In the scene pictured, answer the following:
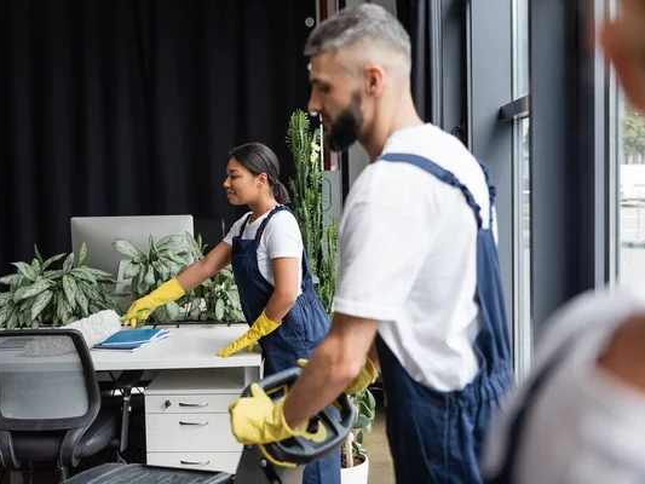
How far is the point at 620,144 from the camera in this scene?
161cm

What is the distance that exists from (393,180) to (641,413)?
897 millimetres

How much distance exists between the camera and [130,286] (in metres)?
3.65

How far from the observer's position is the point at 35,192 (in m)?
6.16

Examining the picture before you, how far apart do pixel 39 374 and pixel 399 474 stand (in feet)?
5.85

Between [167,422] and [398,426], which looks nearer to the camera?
[398,426]

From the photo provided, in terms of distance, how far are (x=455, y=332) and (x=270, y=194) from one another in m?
1.70

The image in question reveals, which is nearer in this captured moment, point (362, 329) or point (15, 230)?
point (362, 329)

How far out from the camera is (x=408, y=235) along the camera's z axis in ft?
4.27

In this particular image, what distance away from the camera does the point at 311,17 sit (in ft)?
19.6

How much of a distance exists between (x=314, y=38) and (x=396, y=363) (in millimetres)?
654

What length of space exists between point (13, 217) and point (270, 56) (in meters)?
2.48

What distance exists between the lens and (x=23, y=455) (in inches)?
111

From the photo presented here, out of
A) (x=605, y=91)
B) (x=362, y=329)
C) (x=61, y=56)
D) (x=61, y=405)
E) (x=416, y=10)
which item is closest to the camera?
(x=362, y=329)

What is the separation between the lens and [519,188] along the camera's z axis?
3.04 meters

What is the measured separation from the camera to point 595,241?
1673 mm

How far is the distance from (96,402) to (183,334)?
2.06ft

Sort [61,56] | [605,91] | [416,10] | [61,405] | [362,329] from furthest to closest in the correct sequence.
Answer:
[61,56]
[416,10]
[61,405]
[605,91]
[362,329]

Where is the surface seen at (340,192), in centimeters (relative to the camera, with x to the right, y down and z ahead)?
(13, -36, 548)

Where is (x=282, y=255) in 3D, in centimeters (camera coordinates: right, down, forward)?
(-15, 5, 275)

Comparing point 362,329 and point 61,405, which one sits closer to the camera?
point 362,329

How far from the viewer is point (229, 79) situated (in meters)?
6.07

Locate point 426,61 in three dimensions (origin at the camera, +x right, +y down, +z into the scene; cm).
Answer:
(54, -94, 391)
